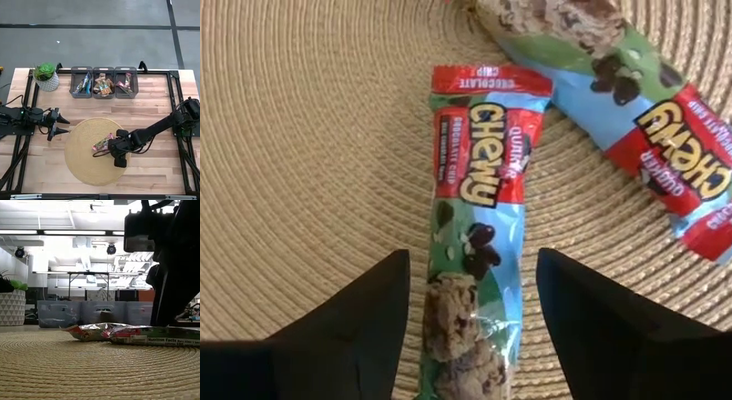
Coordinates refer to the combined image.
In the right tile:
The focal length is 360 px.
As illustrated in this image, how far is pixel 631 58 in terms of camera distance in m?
0.12

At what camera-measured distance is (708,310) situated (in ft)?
0.43

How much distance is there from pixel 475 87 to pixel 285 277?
4.10 inches

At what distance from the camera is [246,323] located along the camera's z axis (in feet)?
0.45

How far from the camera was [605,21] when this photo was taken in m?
0.12

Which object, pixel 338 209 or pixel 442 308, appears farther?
pixel 338 209

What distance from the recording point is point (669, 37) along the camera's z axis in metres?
0.14

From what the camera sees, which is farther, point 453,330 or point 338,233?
point 338,233

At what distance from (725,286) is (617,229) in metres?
0.04

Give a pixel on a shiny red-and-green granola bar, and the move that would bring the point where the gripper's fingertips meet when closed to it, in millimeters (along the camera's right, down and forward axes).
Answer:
[474, 240], offset (0, -6, 4)

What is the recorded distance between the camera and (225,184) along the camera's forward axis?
0.14 metres

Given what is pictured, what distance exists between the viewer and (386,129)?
141 mm

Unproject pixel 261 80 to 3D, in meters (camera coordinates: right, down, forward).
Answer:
(-0.085, -0.050, 0.142)

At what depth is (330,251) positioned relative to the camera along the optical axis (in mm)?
139

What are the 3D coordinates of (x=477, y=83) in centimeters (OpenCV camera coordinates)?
(0.4, -4.0, 12.3)

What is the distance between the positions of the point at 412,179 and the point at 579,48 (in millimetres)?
75

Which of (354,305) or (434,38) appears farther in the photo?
(434,38)

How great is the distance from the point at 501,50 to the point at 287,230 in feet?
0.36
